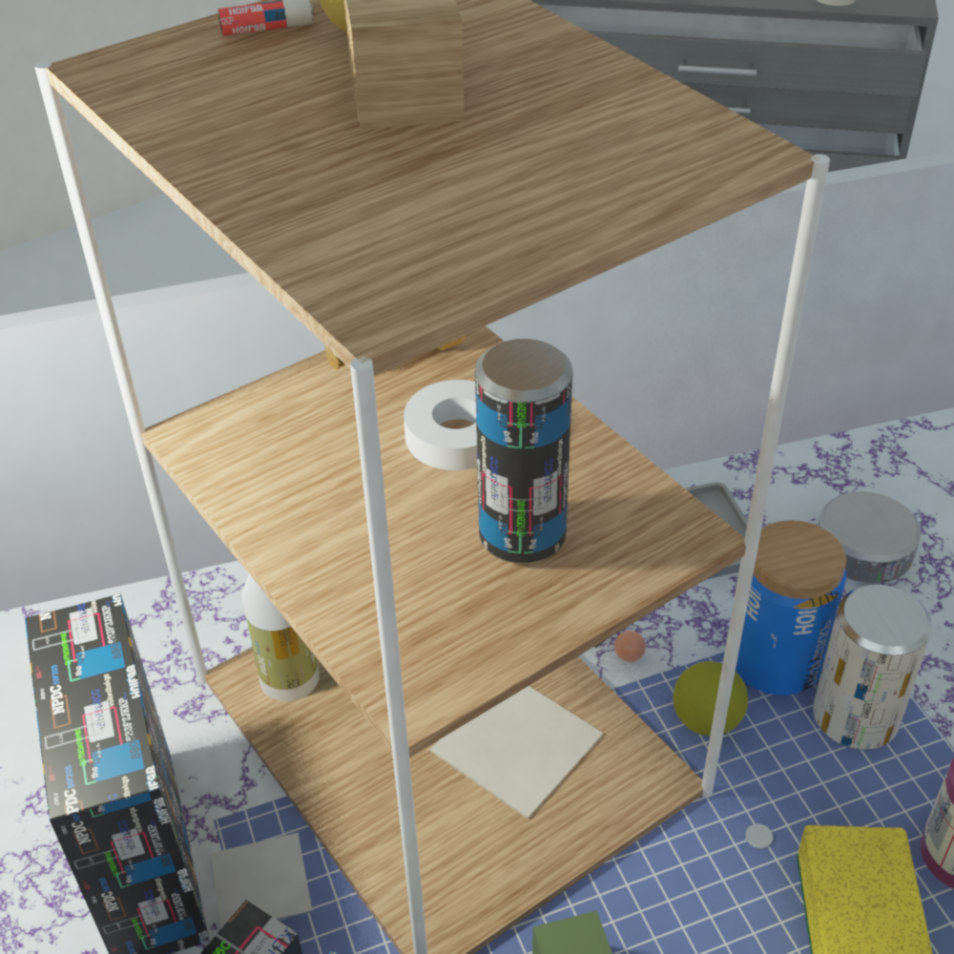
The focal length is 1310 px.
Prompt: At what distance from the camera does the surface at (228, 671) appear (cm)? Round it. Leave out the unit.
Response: 106

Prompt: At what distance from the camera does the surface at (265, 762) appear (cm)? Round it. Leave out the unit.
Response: 100

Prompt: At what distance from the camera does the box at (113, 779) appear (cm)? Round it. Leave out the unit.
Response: 77

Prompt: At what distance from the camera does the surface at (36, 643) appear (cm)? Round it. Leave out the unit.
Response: 85

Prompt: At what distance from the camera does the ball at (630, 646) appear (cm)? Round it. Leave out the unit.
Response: 105

